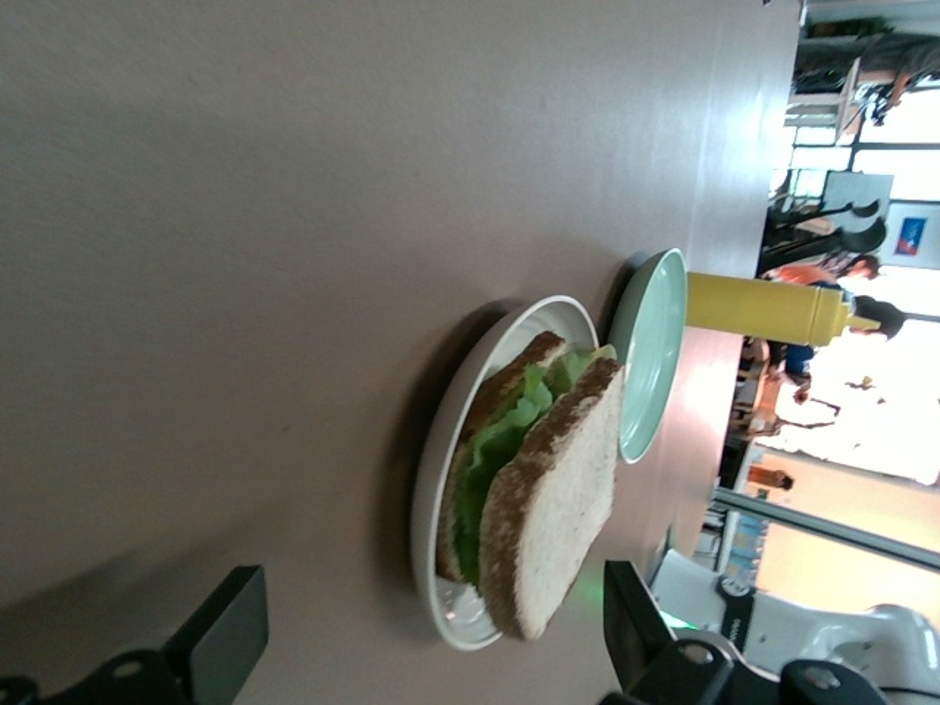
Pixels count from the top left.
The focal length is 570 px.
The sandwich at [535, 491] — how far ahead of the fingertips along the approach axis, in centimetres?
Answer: 6.9 centimetres
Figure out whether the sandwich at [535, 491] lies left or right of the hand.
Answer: right
